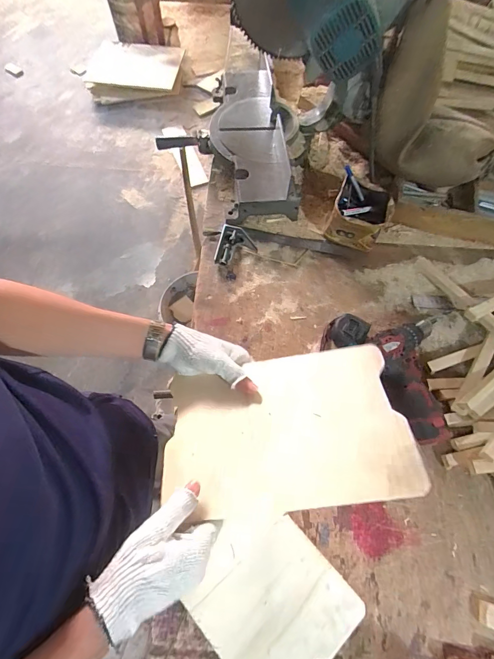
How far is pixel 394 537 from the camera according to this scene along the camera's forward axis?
519 mm

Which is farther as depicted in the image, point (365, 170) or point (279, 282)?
point (365, 170)

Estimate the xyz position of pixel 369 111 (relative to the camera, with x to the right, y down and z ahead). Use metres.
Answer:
(0.240, -0.426, 0.666)

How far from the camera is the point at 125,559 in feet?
1.03

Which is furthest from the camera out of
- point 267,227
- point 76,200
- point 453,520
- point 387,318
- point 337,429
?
point 76,200

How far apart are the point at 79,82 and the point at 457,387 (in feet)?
8.07

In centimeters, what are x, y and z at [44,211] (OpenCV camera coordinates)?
(-102.7, -59.5, 173.5)

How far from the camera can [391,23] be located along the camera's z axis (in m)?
0.58

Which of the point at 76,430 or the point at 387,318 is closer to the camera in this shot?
the point at 76,430

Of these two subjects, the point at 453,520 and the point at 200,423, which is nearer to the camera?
the point at 200,423

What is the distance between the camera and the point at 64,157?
5.944 feet

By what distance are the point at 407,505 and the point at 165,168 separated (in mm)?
1718

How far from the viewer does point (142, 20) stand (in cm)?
208.0

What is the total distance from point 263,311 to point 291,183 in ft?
0.84

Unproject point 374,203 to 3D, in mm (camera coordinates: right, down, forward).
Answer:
(260, -257, 697)

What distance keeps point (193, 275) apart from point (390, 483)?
97.0 centimetres

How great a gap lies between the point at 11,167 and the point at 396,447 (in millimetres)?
2270

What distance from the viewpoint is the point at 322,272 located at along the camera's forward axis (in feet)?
2.29

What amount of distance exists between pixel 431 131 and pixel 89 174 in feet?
5.46

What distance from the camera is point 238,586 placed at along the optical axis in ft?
1.58

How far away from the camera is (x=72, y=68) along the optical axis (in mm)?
2031

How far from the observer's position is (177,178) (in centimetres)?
168.0

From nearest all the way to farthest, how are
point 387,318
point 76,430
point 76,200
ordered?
point 76,430 < point 387,318 < point 76,200
